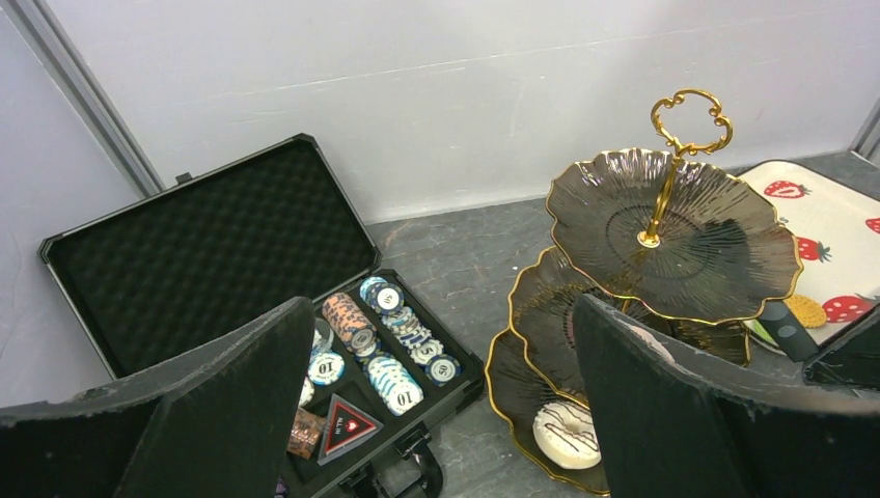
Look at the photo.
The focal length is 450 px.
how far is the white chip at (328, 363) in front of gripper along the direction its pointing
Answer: 13.9cm
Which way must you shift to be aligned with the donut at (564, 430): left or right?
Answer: Right
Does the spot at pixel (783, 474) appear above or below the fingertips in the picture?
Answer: Below
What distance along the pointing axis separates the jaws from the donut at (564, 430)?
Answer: 5.7cm
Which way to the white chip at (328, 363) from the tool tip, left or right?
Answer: Left
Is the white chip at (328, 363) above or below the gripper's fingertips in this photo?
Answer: Below
